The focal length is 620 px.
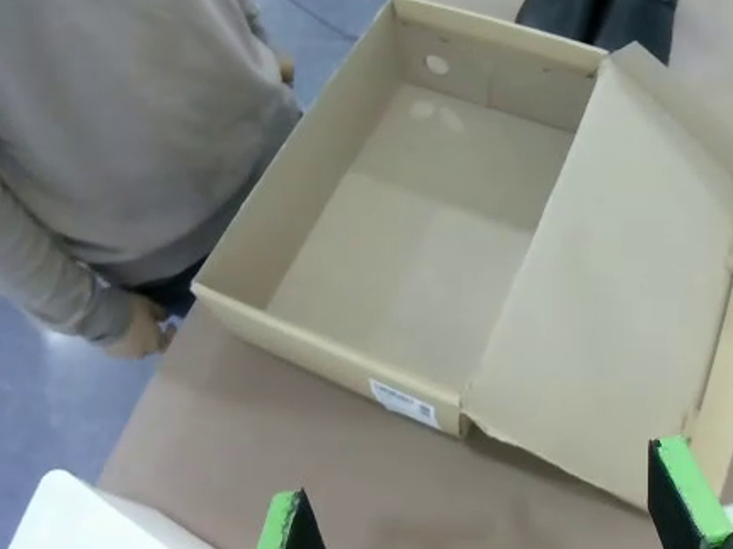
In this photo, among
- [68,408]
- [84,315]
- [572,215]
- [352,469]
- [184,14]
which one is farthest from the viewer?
[68,408]

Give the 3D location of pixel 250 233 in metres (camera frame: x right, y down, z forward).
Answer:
(-0.093, -0.033, 0.492)

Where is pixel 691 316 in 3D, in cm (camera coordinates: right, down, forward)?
(27.1, 3.6, 46.6)

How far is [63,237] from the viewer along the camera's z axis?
0.587 meters

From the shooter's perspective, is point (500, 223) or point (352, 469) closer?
point (352, 469)

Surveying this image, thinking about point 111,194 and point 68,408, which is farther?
point 68,408

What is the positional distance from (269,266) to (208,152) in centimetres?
18.4

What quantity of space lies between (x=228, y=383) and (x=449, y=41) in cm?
37.8

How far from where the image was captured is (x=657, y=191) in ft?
1.542

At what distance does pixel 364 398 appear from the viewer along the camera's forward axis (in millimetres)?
509

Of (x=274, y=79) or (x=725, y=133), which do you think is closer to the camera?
(x=725, y=133)

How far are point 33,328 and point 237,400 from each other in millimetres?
1468

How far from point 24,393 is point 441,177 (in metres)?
1.557

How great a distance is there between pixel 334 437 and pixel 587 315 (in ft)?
0.744

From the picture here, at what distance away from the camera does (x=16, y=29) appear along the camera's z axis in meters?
0.404

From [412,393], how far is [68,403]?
1.494 metres

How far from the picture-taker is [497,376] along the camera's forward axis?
384 millimetres

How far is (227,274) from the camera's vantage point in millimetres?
480

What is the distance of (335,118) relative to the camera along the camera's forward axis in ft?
1.782

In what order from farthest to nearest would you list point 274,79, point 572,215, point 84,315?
point 274,79
point 84,315
point 572,215

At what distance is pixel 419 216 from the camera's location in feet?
1.879

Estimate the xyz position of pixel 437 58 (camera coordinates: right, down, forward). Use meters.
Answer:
(0.069, -0.217, 0.593)

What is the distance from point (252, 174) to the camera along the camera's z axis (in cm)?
72.6
